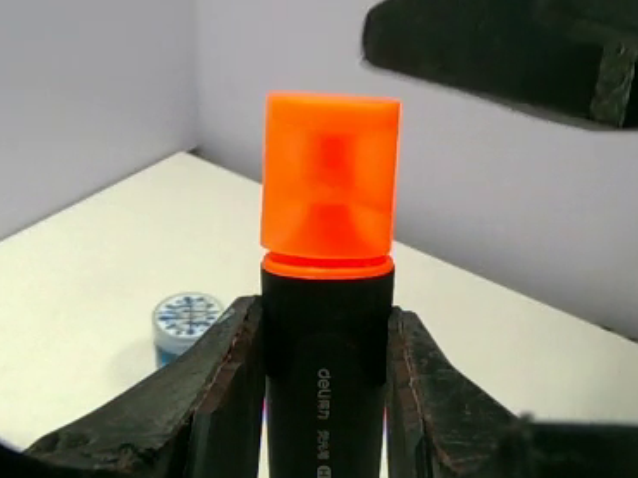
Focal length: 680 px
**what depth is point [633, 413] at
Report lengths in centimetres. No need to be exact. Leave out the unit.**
64

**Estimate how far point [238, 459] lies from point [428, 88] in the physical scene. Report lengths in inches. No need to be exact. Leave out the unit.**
30

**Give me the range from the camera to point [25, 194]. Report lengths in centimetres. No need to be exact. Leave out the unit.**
80

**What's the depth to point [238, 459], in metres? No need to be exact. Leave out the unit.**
0.07

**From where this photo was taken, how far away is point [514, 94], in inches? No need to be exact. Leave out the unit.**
6

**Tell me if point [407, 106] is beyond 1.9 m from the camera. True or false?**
False

